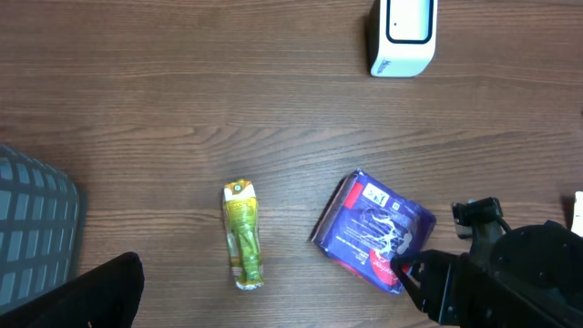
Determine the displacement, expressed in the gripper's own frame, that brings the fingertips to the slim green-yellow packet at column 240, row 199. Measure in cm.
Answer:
6.8cm to the left; 13.4cm down; 24.9cm forward.
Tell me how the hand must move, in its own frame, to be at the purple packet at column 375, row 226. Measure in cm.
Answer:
10.8cm to the right; 17.0cm down; 24.1cm forward.
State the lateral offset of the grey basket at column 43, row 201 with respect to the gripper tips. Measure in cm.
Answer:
26.6cm to the left.
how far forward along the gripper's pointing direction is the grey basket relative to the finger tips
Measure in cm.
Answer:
19.1cm.
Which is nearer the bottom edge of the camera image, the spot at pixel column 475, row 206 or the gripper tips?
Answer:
The gripper tips.
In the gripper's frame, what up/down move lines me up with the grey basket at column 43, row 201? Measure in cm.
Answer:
10.0cm down.
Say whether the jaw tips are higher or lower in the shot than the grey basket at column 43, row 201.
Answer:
Lower.
